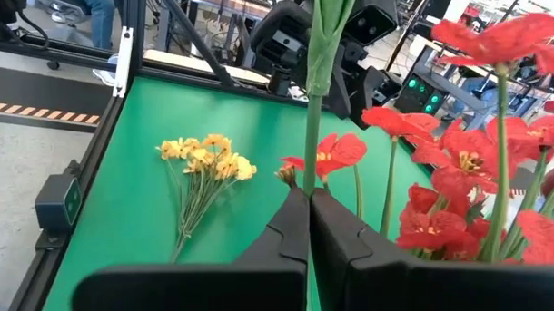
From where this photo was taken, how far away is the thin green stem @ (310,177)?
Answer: Approximately 10.7 cm
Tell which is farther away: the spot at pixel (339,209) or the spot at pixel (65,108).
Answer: The spot at pixel (65,108)
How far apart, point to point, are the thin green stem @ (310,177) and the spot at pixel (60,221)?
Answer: Approximately 34.1 cm
